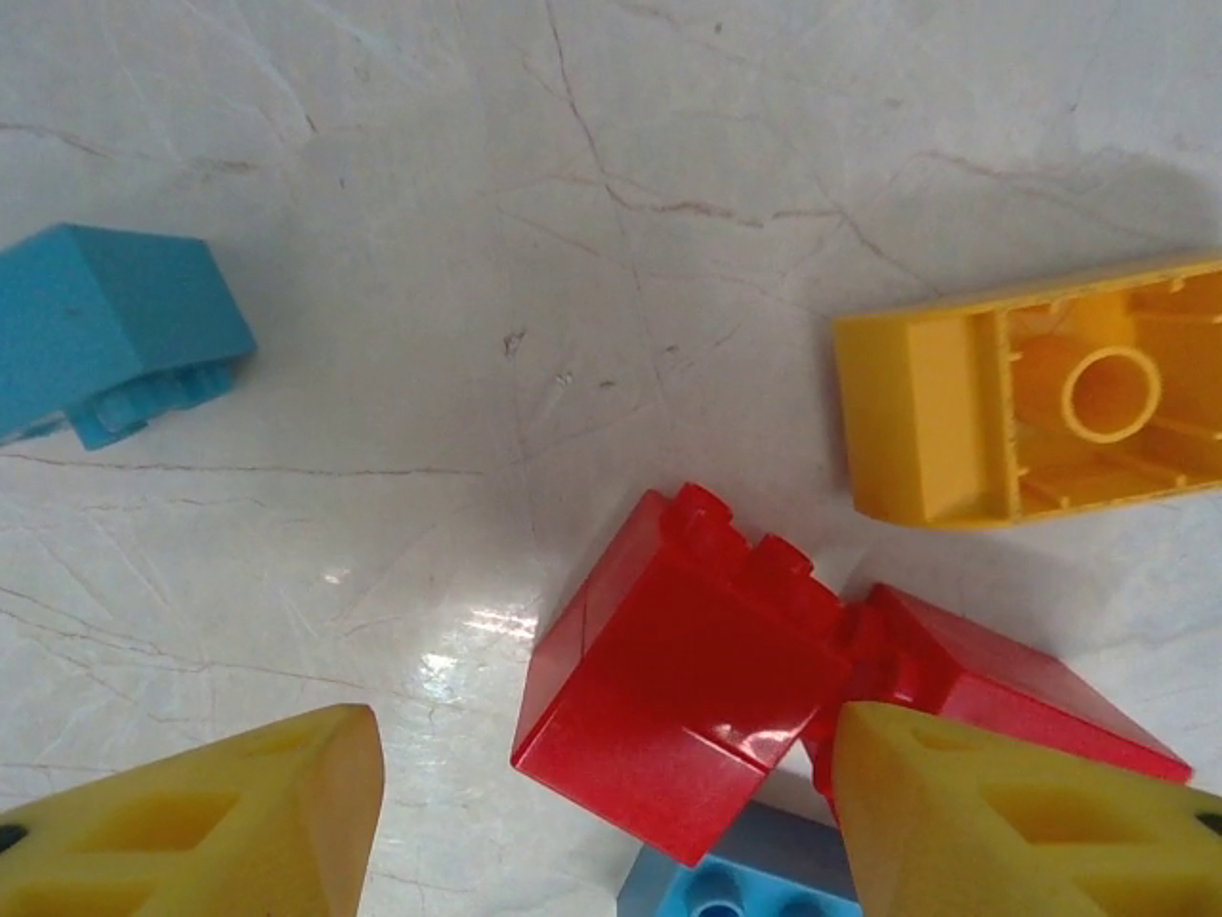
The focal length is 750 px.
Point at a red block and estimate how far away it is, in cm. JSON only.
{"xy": [690, 663], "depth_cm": 9.9}
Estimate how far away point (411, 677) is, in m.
0.136
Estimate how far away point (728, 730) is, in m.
0.101
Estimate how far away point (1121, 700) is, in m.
0.136
